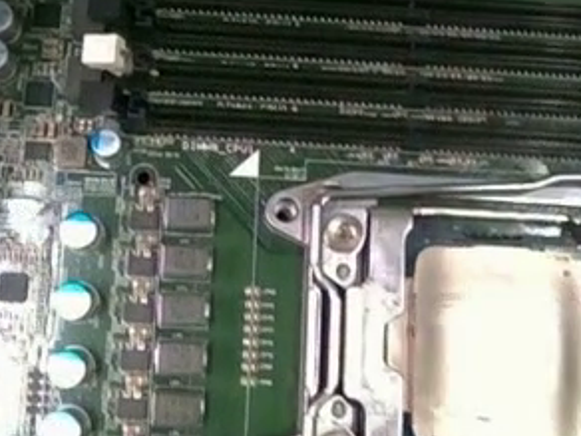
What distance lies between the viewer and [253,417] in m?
0.174

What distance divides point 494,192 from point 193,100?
0.072m

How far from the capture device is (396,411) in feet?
0.558

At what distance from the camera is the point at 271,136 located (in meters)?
0.182

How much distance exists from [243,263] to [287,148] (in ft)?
0.094

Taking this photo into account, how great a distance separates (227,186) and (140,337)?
0.039 metres

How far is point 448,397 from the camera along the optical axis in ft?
0.562

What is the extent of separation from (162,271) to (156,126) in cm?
3.3

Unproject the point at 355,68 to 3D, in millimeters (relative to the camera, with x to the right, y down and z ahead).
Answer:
(15, -35, 186)

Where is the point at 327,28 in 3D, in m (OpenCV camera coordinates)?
(0.009, -0.045, 0.186)

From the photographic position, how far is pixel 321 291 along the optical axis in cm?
17.6

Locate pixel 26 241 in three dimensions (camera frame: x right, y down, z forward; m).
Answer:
(-0.059, 0.005, 0.174)

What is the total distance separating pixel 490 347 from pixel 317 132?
0.061 metres

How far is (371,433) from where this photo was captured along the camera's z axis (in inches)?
6.67

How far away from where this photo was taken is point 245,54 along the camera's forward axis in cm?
18.5

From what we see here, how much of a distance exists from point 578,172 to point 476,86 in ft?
0.102

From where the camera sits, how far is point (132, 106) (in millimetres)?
166

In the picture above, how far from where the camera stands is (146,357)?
17.2 centimetres
